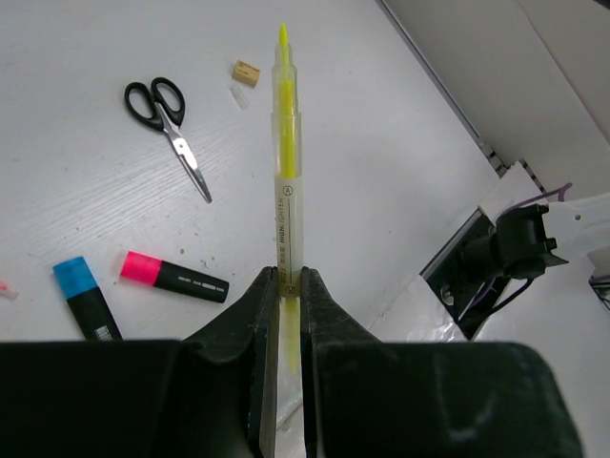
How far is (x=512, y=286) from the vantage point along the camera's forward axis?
0.618 metres

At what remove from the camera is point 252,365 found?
6.3 cm

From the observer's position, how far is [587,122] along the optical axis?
25.02 inches

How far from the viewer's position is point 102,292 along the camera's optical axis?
1.135ft

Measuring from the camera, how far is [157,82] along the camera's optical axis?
1.402 feet

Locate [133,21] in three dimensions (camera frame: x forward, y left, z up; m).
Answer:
(0.445, 0.210, 0.256)

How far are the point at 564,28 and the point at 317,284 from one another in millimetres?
708

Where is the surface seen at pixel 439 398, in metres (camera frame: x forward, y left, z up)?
(0.032, -0.011, -0.014)

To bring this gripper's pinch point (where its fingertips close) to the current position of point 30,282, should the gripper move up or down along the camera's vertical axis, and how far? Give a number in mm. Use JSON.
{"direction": "down", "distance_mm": 26}

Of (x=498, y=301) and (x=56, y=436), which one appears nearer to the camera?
(x=56, y=436)

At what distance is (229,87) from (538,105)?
55.5 cm

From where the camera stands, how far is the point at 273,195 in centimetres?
46.2

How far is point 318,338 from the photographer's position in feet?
0.257

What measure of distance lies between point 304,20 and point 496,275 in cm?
48.7

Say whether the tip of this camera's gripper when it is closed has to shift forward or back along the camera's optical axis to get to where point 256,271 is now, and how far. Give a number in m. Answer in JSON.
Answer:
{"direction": "forward", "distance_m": 0.274}

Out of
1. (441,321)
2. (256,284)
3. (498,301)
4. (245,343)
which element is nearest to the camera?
(245,343)

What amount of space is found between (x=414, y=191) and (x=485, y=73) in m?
0.313

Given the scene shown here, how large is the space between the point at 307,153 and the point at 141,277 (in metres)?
0.267

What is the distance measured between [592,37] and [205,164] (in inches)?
24.35

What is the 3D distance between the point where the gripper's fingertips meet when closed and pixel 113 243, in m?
0.282

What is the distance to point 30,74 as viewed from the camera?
1.223 feet

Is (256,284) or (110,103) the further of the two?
(110,103)

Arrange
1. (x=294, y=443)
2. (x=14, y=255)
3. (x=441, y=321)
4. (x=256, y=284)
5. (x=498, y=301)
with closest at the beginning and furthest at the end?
(x=256, y=284), (x=14, y=255), (x=294, y=443), (x=441, y=321), (x=498, y=301)

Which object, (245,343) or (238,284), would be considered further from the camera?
(238,284)

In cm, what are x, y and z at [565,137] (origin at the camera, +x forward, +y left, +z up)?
(67.1, -46.9, 17.5)

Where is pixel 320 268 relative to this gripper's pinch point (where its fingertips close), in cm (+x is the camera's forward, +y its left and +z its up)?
(31.3, -2.2, -2.6)

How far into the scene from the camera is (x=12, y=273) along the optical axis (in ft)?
1.047
